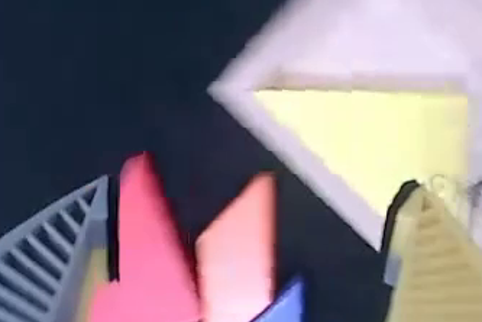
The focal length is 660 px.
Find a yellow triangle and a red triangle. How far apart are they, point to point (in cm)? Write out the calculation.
Yellow triangle: pixel (377, 139), depth ≈ 22.7 cm
Red triangle: pixel (152, 300), depth ≈ 25.6 cm
Gap across the image ≈ 10.0 cm
Depth gap = 25.6 - 22.7 = 2.9 cm
Straight-line distance = √(gap across the image² + depth gap²) = √(10.0² + 2.9²) = 10.4 cm
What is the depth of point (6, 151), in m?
0.26
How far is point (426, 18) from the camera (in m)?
0.22
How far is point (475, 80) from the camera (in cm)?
21.8
